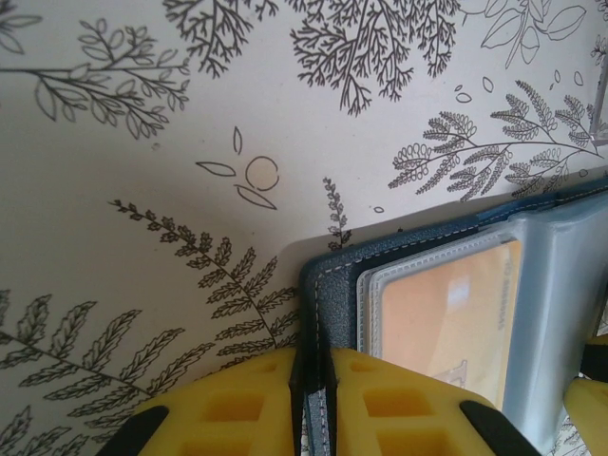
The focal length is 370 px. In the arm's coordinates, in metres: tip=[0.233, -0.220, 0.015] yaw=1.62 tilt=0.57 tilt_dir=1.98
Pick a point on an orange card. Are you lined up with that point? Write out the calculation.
Orange card: at (446, 314)
Where the gripper would land: (314, 364)
Error right in the image ≈ 0.038 m
Error up in the image ≈ 0.007 m
Image right, in the arm's axes = (cos(yaw), sin(yaw)) = (cos(1.62), sin(1.62)) = (-0.049, 0.999)
Image up, in the arm's axes = (-sin(yaw), cos(yaw)) = (-0.999, -0.049)
Move = error right × image right + error up × image up = 0.038 × (-0.049, 0.999) + 0.007 × (-0.999, -0.049) = (-0.009, 0.038) m
New position = tip + move = (0.233, -0.220) + (-0.009, 0.038) = (0.224, -0.182) m
Distance to move = √((-0.009)² + 0.038²) = 0.039 m
Lined up (within 0.02 m)? 0.039 ≥ 0.02, so no
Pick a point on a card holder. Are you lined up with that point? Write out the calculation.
Card holder: at (342, 285)
Where the gripper would land: (314, 364)
Error right in the image ≈ 0.007 m
Error up in the image ≈ 0.021 m
Image right, in the arm's axes = (cos(yaw), sin(yaw)) = (cos(1.62), sin(1.62)) = (-0.049, 0.999)
Image up, in the arm's axes = (-sin(yaw), cos(yaw)) = (-0.999, -0.049)
Move = error right × image right + error up × image up = 0.007 × (-0.049, 0.999) + 0.021 × (-0.999, -0.049) = (-0.021, 0.006) m
New position = tip + move = (0.233, -0.220) + (-0.021, 0.006) = (0.212, -0.214) m
Distance to move = √((-0.021)² + 0.006²) = 0.022 m
Lined up (within 0.02 m)? 0.022 ≥ 0.02, so no
